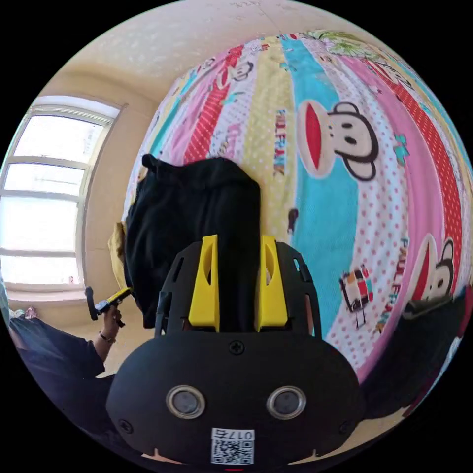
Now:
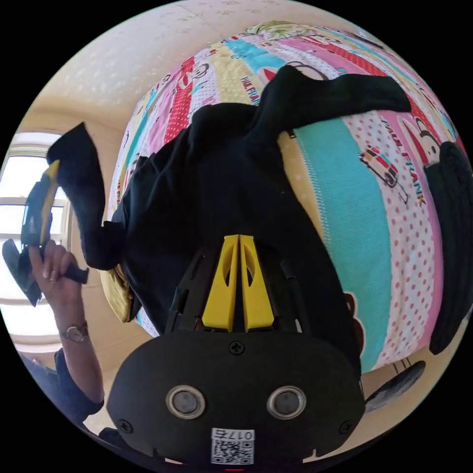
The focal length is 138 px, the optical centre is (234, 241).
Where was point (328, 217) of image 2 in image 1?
hidden
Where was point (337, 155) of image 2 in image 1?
[320, 269]
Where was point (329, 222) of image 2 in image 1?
hidden
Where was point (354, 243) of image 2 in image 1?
hidden
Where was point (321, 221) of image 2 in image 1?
hidden
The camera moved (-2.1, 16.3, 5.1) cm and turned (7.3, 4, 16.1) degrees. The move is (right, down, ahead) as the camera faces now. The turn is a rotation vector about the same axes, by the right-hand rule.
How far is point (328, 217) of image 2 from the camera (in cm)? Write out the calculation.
In image 1: hidden, so can't triangulate
Estimated depth ~ 16.0 cm
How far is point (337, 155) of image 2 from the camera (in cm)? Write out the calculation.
In image 1: (320, 269)
Lens distortion: too large to triangulate
Estimated depth ~ 15.1 cm
